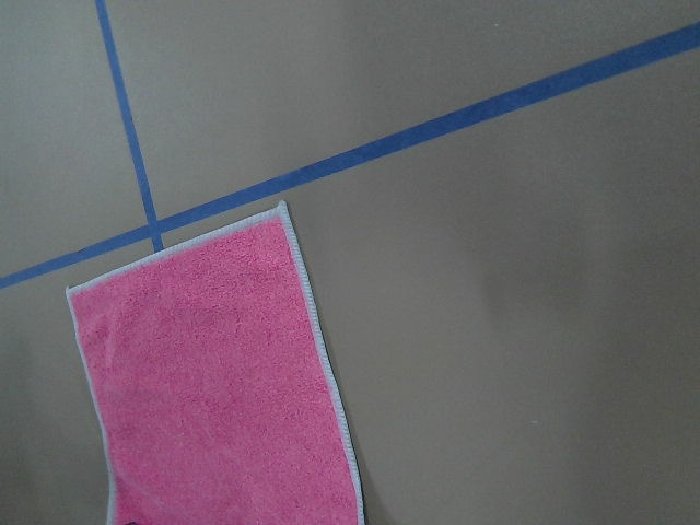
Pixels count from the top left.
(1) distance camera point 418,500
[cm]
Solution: 30.2 cm
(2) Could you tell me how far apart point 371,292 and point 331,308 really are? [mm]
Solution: 30 mm
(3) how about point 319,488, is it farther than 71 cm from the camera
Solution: Nope
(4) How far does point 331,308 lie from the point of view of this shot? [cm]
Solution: 31.8 cm
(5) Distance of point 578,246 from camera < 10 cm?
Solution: Nope
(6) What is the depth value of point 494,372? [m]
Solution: 0.273 m
